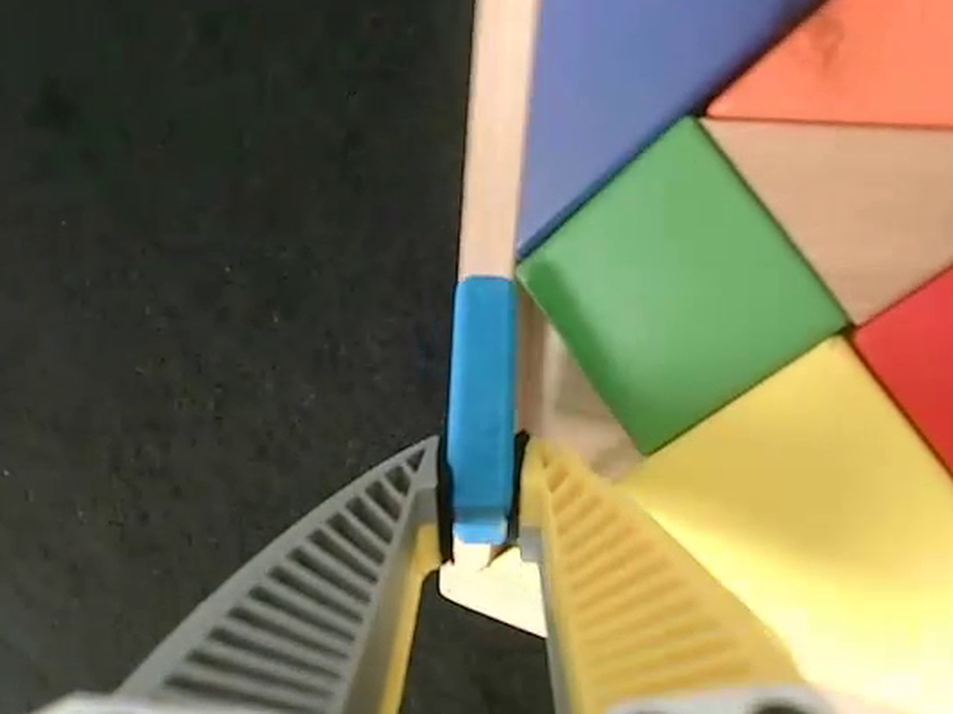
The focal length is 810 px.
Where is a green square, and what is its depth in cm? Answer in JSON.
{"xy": [677, 294], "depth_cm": 12.9}
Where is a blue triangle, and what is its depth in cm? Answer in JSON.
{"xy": [658, 13], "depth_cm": 12.3}
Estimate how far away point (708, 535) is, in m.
0.129
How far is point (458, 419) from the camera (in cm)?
12.6
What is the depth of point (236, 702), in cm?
7.8
